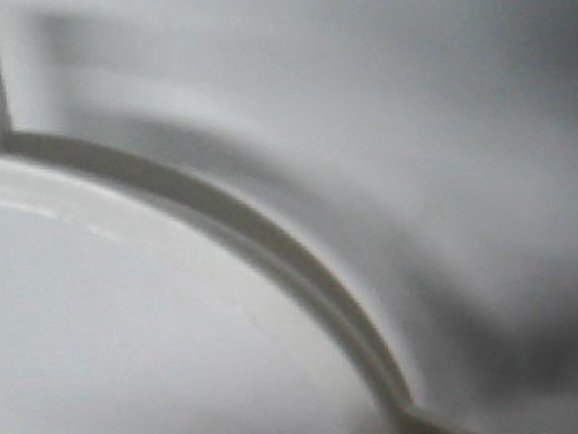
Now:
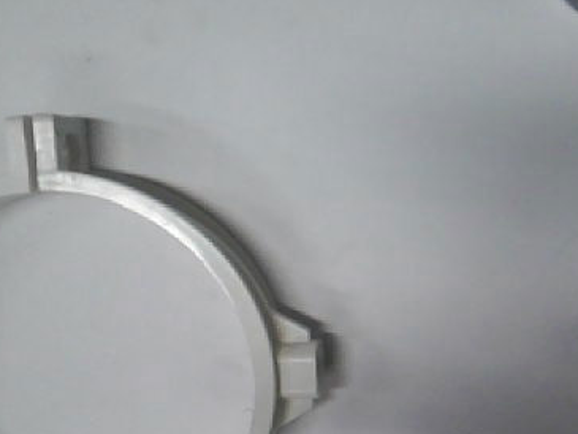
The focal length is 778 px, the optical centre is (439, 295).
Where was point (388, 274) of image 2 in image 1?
[498, 247]
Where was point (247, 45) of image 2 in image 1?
out of view
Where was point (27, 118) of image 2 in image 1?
out of view
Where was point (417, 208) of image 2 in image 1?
[553, 120]
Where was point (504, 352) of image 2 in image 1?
out of view
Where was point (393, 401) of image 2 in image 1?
out of view
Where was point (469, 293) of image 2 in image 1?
out of view
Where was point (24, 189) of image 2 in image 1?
out of view
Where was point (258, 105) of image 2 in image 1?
out of view
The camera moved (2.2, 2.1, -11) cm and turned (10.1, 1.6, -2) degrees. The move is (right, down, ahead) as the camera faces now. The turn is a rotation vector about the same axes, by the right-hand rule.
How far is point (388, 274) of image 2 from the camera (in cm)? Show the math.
Same point in image 1: (498, 247)
Lens distortion: small
Corrected for the turn = (498, 247) rotated by (-10.1, -1.6, 2) degrees = (476, 386)
Disparity in y = 386 - 274 = 112 px
Pixels from centre = 386 - 295 = 91 px
Depth = (focal length * move down - pixels from centre * move ahead) / disparity = (778 * 2.1 - 91 * (-11)) / 112 = (1633.8 - (-1001)) / 112 = 2634.8 / 112 = 23.5 cm
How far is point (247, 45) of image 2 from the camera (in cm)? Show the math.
Same point in image 1: out of view, so can't triangulate
Estimated depth ~ 22.9 cm
